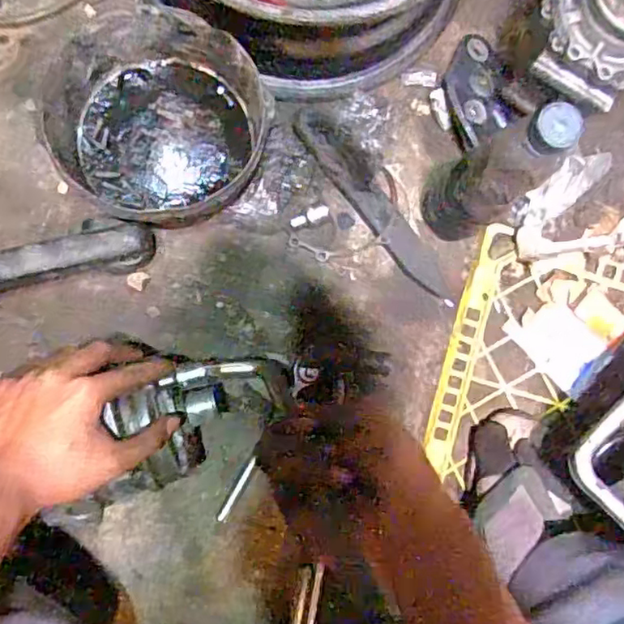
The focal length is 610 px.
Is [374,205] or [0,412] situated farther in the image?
[374,205]

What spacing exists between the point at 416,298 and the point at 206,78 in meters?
0.30

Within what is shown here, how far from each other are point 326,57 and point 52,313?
14.28 inches

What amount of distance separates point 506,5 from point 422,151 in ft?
0.58

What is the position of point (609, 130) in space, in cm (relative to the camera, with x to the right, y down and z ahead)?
(30.8, -18.7, 62.8)

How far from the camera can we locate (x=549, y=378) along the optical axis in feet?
2.03

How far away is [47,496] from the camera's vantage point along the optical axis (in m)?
0.39

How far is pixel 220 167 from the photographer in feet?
1.98

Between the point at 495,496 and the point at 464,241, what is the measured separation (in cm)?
25.0

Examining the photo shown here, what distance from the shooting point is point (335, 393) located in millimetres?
604

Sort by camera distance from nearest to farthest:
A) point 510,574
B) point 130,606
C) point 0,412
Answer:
point 0,412 < point 510,574 < point 130,606

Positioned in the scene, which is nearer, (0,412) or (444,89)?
(0,412)

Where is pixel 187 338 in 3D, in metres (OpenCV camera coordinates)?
(-0.123, 0.026, 0.601)

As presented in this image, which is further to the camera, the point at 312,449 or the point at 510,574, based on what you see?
the point at 312,449

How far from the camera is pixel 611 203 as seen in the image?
2.084ft

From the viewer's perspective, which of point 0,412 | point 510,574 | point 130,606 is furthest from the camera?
point 130,606

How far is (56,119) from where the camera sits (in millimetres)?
549

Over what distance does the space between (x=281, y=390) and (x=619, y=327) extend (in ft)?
1.16

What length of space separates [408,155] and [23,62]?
0.39 m

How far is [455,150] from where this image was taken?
0.62m

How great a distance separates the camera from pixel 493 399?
61.2cm

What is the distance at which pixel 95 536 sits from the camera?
0.58m

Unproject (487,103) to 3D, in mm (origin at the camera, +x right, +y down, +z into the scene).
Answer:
(176, -210, 610)
